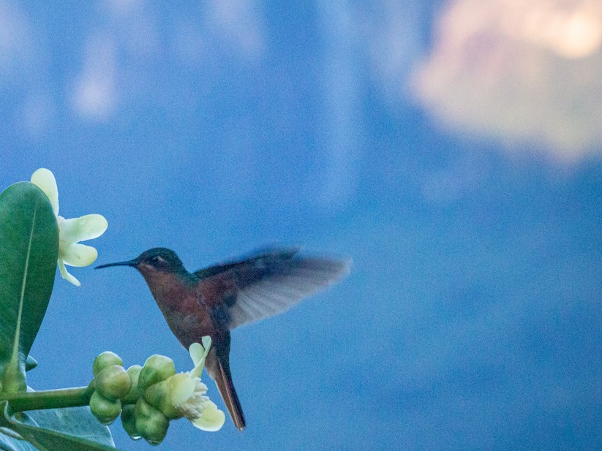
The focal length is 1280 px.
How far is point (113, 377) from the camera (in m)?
0.427
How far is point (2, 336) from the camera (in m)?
0.435
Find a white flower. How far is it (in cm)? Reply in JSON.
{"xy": [70, 229], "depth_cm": 49.2}
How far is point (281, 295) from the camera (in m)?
0.716
